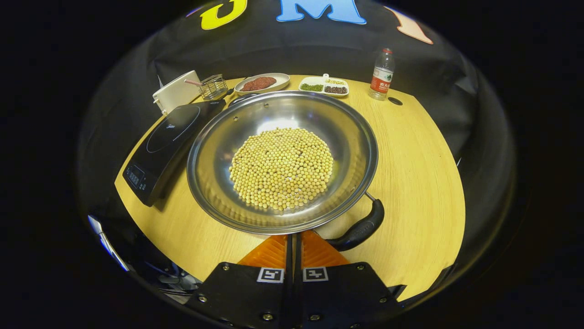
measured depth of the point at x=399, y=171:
8.8 inches.
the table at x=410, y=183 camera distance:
8.1 inches.
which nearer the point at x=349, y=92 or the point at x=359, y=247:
The point at x=359, y=247.
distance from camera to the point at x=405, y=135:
10.8 inches.
